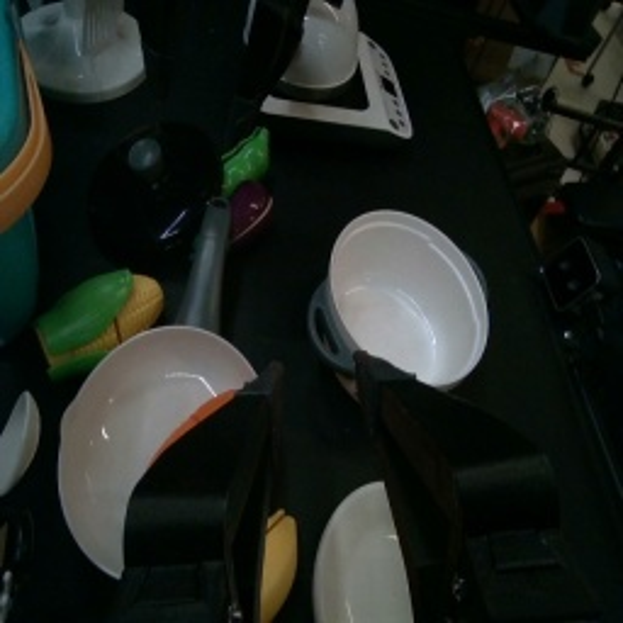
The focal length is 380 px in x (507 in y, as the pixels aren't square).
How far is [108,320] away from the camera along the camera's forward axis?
0.246 m

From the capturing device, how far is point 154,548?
68mm

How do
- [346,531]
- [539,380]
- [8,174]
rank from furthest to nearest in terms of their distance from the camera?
[539,380] → [346,531] → [8,174]

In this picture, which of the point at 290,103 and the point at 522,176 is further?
the point at 522,176

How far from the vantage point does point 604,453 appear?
0.322 metres

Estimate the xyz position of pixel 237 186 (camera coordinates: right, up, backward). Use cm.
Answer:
(-6.7, 8.5, -33.9)

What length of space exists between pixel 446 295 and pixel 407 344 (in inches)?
1.73

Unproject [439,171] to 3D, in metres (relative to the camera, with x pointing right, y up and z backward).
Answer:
(0.151, 0.127, -0.452)

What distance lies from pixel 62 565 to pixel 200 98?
0.355 metres

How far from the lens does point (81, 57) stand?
15.40 inches

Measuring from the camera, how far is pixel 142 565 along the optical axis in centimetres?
6.8

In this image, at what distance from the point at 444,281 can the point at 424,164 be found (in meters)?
0.180

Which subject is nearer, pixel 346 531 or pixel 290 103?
pixel 346 531

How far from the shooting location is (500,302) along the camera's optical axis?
377 mm

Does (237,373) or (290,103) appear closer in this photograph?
(237,373)

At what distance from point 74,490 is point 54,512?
3.4 centimetres

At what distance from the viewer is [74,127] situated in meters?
0.368

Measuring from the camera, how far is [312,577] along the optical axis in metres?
0.228

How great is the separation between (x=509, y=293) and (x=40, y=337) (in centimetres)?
40.0

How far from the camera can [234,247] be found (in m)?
0.319

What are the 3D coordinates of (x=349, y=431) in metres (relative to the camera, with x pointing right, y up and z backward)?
(0.027, -0.066, -0.286)

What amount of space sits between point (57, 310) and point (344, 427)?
20.3 centimetres

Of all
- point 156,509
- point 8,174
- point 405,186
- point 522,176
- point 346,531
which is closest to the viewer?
point 156,509
